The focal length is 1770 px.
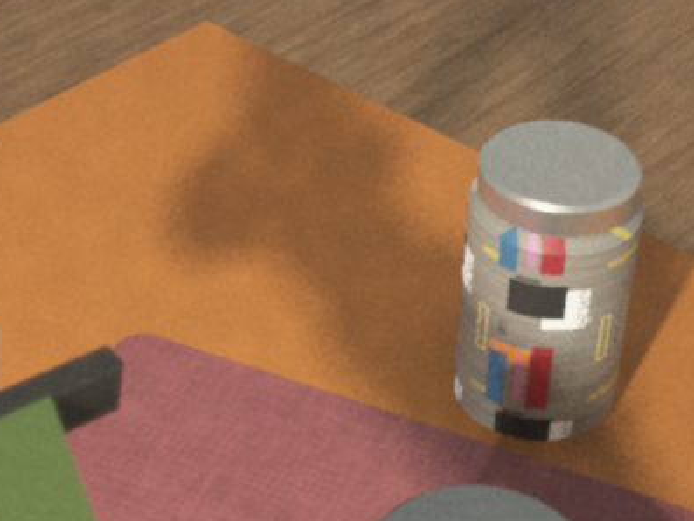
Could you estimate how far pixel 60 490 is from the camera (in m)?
0.283

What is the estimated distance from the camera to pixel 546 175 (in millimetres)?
684

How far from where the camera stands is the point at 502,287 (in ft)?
2.280

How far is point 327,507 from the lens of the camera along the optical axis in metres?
0.708

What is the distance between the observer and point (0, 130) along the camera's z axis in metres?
0.921

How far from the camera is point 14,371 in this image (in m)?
0.771
